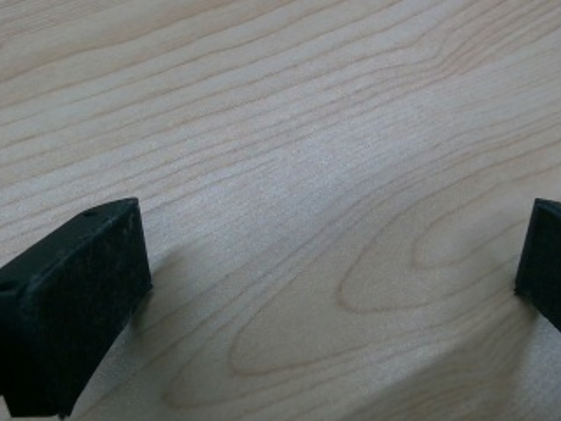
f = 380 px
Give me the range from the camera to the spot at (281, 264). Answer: About 99mm.
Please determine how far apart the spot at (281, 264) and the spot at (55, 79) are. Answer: About 97mm.
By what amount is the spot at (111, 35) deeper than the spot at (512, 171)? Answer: About 28mm.
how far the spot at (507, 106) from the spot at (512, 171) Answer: About 24mm.
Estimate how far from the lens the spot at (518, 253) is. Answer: About 96mm.
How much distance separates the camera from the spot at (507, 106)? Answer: About 115mm.
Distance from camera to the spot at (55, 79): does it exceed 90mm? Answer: Yes.
